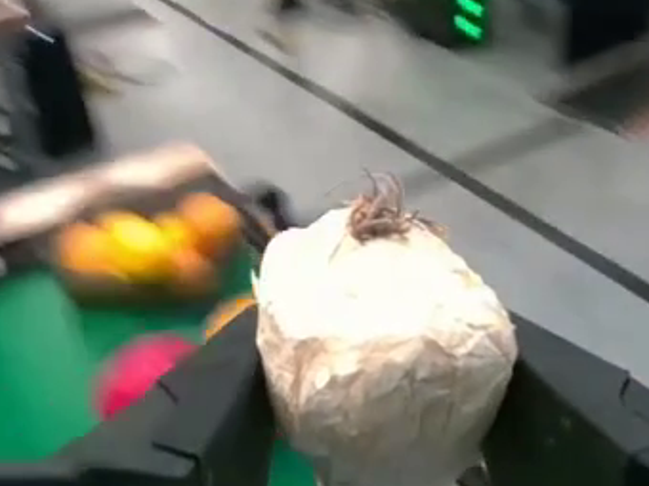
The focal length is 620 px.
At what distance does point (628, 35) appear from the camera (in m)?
3.062

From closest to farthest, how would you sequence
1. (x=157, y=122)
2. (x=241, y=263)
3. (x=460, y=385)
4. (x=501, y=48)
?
1. (x=460, y=385)
2. (x=241, y=263)
3. (x=157, y=122)
4. (x=501, y=48)

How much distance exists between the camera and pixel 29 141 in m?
2.334

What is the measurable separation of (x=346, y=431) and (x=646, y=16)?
3.537m

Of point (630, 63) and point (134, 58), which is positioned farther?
point (134, 58)

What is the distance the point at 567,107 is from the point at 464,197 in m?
0.848

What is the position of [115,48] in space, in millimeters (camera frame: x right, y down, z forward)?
(-1290, -1200, 3722)

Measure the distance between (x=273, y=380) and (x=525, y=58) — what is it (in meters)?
3.391

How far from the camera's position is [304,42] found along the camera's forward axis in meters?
3.590

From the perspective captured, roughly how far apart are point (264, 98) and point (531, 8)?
65.88 inches

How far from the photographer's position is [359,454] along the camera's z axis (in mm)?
85

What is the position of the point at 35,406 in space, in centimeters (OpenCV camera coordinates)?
(-26.9, 15.2, 56.4)

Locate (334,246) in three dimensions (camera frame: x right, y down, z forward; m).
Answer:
(0.001, 0.001, 0.096)

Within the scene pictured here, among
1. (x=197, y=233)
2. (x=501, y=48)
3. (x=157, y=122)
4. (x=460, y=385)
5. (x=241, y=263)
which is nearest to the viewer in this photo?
(x=460, y=385)

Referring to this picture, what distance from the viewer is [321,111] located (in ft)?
9.417

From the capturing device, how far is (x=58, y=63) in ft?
7.919

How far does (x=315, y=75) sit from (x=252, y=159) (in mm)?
862

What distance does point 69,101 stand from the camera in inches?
99.45

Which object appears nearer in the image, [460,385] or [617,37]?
[460,385]

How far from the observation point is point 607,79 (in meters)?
2.915

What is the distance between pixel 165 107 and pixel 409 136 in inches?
48.78

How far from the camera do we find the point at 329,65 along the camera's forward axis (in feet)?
10.843

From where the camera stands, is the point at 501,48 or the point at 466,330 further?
the point at 501,48
